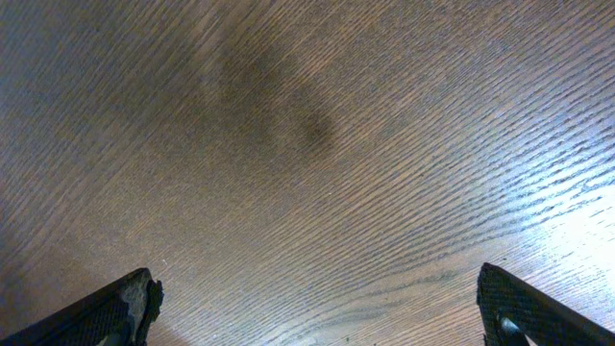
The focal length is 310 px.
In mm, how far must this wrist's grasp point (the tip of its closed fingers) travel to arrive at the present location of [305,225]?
87

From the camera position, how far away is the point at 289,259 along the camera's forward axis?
19.1cm

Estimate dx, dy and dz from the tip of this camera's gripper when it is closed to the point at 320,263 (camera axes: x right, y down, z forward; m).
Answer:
(0.010, 0.020, 0.093)

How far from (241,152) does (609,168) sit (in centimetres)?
18.1

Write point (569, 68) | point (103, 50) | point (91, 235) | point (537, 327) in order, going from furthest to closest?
point (91, 235), point (103, 50), point (569, 68), point (537, 327)

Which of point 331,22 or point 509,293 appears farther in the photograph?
point 331,22

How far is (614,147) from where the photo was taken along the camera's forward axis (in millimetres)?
142

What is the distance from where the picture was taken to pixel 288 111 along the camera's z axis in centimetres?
16.3

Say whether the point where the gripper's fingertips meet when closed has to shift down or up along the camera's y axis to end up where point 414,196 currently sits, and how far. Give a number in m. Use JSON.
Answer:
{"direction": "up", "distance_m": 0.022}

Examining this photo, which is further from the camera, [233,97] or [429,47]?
[233,97]

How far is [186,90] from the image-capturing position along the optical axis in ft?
0.558

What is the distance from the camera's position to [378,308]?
0.190 meters

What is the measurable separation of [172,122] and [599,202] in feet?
0.734

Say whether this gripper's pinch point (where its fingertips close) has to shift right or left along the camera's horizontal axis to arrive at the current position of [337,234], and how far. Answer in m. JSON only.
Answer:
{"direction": "right", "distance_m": 0.019}

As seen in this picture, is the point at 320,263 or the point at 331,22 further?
the point at 320,263

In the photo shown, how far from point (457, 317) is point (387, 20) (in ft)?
0.553

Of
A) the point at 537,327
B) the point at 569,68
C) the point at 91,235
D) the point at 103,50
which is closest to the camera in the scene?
the point at 537,327

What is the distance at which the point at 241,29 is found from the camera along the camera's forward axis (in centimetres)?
15.5

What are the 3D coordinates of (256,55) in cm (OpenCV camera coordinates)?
(-2.5, -5.9, 15.8)

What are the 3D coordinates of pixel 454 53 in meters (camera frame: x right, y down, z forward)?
(0.068, -0.054, 0.141)

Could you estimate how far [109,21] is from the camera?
0.166 m

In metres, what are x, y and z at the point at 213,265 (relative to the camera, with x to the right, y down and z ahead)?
(-0.059, 0.061, 0.203)

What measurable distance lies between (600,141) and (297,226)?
0.501 ft

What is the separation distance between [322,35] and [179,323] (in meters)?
0.215

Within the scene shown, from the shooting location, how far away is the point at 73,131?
191 millimetres

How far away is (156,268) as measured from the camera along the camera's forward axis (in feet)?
0.696

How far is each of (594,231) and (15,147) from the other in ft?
1.119
